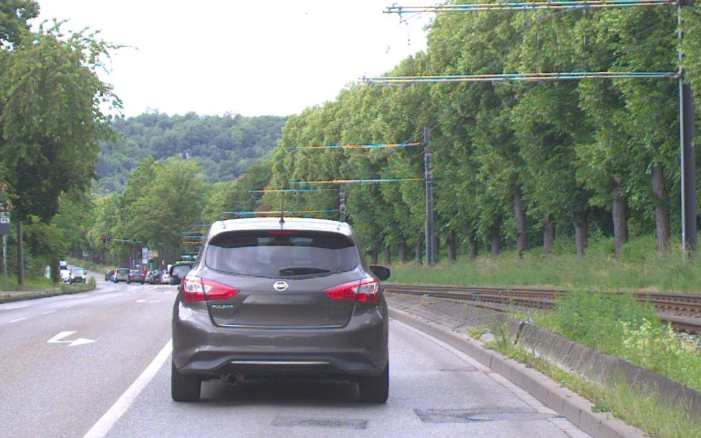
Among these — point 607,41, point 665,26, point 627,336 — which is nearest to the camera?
point 627,336

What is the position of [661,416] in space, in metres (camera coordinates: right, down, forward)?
(1.99, 1.25, 14.19)

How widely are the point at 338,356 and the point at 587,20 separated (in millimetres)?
56862

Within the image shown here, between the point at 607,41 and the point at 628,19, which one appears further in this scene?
the point at 607,41

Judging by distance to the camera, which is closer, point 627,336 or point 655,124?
point 627,336

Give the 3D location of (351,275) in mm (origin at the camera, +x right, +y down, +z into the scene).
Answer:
(11, 433, 17250)

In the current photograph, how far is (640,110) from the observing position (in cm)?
7271

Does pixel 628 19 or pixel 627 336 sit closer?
pixel 627 336

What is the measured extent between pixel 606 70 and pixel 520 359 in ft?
171

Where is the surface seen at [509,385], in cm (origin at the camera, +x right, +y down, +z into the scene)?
(148, 154, 2067)

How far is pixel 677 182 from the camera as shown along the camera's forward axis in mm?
73518

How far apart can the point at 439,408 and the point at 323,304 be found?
65.5 inches

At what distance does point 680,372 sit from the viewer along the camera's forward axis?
16.5 meters

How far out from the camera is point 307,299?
1701 cm

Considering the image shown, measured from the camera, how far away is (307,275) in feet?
56.5

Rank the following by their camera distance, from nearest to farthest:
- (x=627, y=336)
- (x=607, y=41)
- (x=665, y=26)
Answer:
(x=627, y=336), (x=665, y=26), (x=607, y=41)

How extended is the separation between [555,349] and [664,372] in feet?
11.3

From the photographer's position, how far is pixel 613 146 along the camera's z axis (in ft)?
256

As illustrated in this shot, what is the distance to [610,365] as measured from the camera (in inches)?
761

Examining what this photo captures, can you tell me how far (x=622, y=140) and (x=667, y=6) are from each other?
31.9 ft

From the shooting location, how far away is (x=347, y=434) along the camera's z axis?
15664 millimetres

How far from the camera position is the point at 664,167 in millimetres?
73465

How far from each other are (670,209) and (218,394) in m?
57.7
